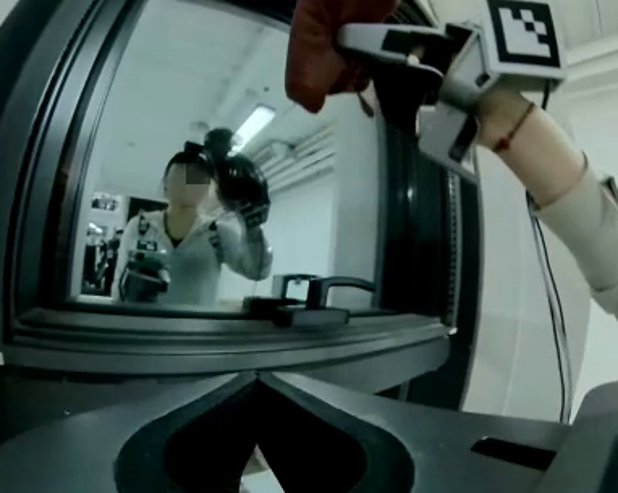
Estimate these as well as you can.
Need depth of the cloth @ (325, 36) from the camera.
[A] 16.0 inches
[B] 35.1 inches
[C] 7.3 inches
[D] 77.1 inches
C
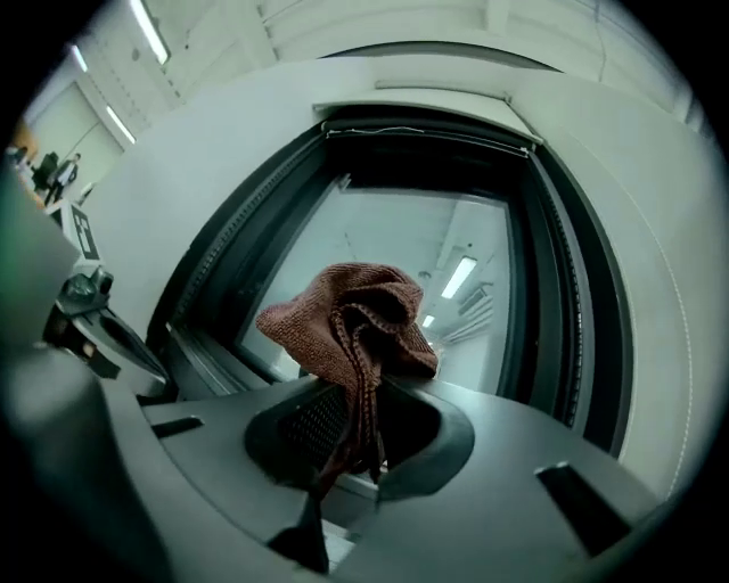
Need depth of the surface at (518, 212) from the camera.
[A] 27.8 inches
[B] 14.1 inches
B
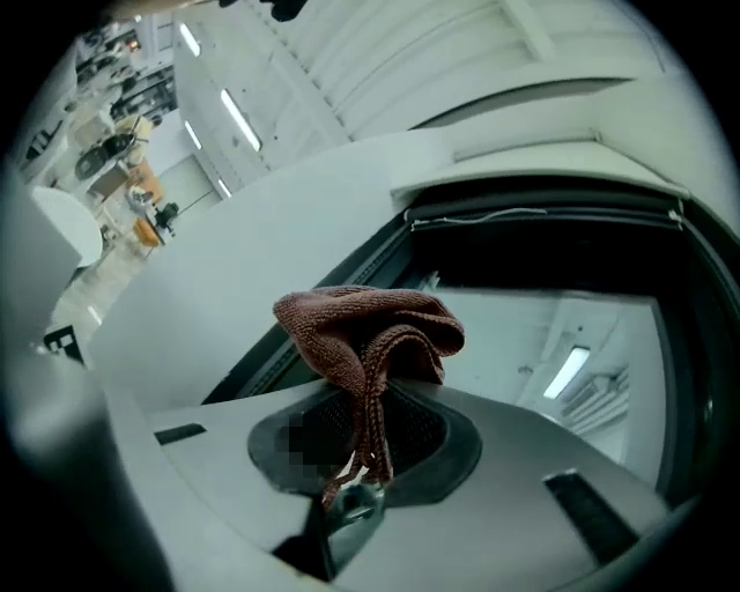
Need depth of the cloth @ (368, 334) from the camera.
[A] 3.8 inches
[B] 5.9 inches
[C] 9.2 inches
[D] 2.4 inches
A
